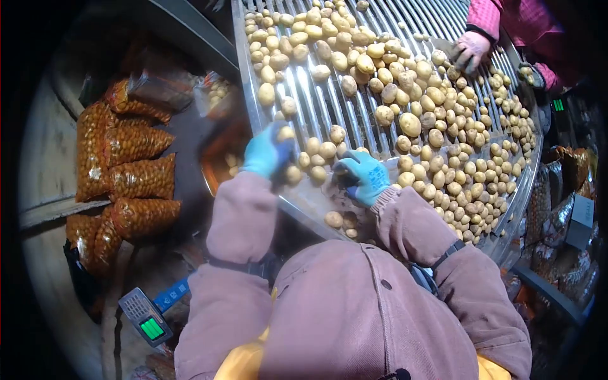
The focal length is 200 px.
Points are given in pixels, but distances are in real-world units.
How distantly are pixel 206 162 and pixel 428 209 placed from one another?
2.526 ft

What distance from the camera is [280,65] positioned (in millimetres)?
396

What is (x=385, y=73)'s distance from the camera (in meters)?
0.375

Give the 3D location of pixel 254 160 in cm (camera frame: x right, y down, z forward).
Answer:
(-11.1, -6.3, 34.4)

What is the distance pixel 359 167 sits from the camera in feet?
1.167

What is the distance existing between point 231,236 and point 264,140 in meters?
0.190

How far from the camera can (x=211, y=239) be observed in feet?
0.982

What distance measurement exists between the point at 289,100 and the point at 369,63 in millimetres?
206

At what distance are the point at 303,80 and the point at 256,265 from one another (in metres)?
0.439

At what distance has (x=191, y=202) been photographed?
55.93 inches

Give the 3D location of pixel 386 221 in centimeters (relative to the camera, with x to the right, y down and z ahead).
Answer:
(13.0, 4.9, 33.4)

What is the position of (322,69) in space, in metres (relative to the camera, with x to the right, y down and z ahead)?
(0.017, -0.298, 0.393)

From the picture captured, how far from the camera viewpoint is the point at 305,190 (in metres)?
0.484

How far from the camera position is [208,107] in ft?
2.129

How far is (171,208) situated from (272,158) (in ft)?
4.674

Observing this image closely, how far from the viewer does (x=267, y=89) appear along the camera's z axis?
1.330 feet

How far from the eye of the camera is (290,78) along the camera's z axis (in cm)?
44.0
